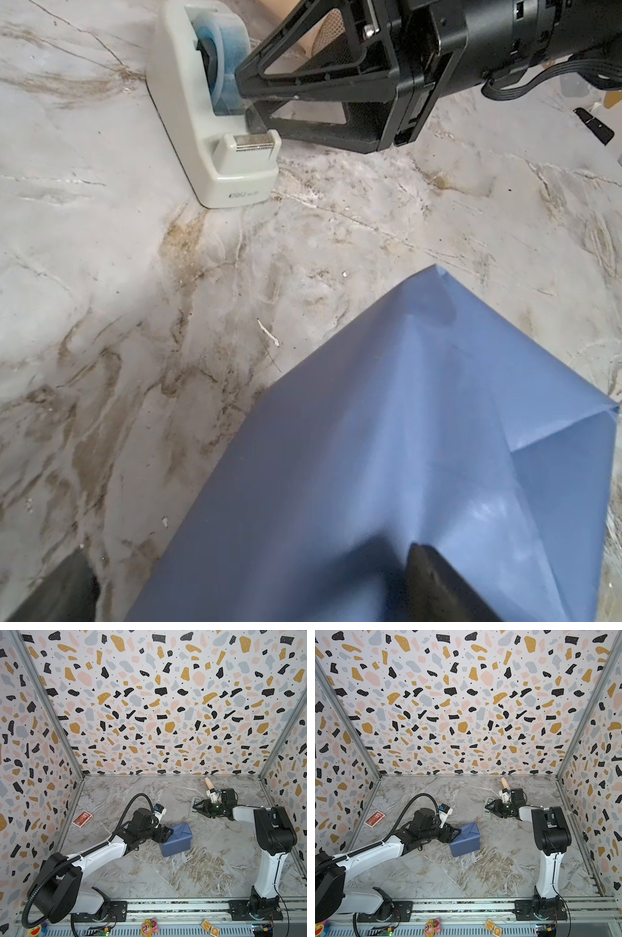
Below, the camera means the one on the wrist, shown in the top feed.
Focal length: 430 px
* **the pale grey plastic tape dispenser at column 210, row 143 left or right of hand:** Left
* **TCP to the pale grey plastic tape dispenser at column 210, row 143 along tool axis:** 21.9 cm
